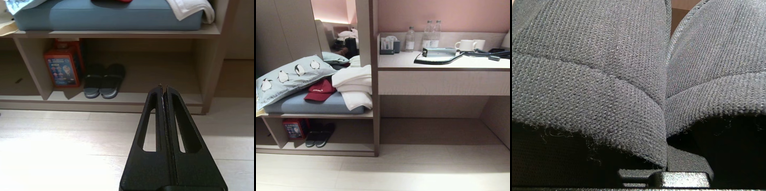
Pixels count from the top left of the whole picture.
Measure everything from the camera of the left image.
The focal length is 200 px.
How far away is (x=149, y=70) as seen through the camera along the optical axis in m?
1.162

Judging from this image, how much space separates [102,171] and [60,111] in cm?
43.4

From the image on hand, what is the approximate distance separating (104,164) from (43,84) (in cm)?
49.6

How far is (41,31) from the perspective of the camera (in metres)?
0.805

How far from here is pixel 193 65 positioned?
3.792 feet

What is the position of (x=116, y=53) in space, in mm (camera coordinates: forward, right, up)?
(1320, -66, 274)

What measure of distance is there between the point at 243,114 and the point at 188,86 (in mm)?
307

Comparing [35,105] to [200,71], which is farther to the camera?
[35,105]

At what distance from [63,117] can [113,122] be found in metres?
0.267

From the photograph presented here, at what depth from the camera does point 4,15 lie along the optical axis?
94.7 cm

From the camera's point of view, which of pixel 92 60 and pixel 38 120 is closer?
pixel 38 120

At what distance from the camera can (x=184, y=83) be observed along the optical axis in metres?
1.050

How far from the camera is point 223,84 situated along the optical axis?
1.126m

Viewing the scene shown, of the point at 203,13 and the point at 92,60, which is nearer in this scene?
the point at 203,13

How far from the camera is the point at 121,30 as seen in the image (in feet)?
2.513

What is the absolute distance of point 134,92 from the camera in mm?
1032

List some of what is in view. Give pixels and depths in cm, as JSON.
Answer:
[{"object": "orange box", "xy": [63, 67], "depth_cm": 102.4}, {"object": "shoe shelf", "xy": [121, 102], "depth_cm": 99.2}]

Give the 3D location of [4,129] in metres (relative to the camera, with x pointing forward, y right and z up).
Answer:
(1.021, -0.595, -0.168)
